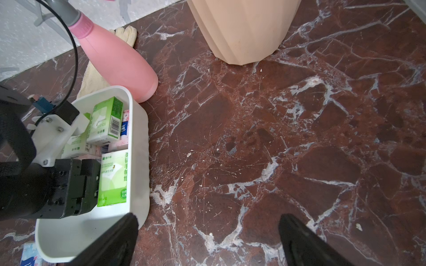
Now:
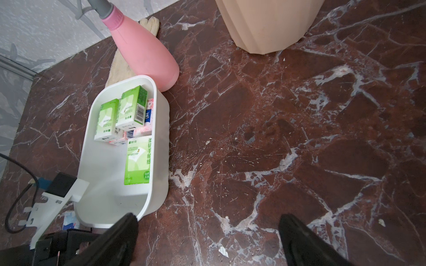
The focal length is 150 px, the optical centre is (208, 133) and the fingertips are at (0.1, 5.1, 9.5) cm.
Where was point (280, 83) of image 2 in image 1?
[258, 93]
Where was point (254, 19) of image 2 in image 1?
[230, 31]
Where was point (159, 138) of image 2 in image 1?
[136, 152]
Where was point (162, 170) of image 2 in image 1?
[141, 186]
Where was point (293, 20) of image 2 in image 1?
[267, 33]
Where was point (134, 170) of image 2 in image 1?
[109, 189]
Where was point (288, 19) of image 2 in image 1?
[262, 32]
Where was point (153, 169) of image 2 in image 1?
[130, 186]
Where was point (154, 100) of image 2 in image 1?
[130, 112]
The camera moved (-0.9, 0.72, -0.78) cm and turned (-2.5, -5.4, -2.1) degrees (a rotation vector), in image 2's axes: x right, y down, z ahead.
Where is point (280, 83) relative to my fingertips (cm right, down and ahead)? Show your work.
Same point in image 1: (258, 93)
Lens distortion: small
With the camera's turn undone = (258, 93) rotated by (2.5, 5.4, 2.1) degrees = (277, 86)
Shift in x = 277 - 280 = -3 px, too small to triangulate
Depth by eye ~ 26.2 cm
Right of the camera ~ 12.7 cm
Down from the camera ~ -8.3 cm
Offset = (right, down, depth) - fingertips = (12.7, -8.3, 26.2) - (0.1, 5.1, 9.5) = (12.6, -13.4, 16.7) cm
Between the fingers? no
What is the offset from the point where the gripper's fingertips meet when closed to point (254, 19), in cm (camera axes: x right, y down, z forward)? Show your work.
Same point in image 1: (230, 31)
Lens distortion: small
With the camera's turn undone = (230, 31) rotated by (2.5, 5.4, 2.1) degrees = (250, 20)
Shift in x = 250 - 254 = -4 px, too small to triangulate
Depth by eye ~ 21.4 cm
Right of the camera ~ 6.6 cm
Down from the camera ~ -15.3 cm
Offset = (right, down, depth) - fingertips = (6.6, -15.3, 21.4) - (0.1, 5.1, 9.5) = (6.5, -20.4, 11.9) cm
Between the fingers? no
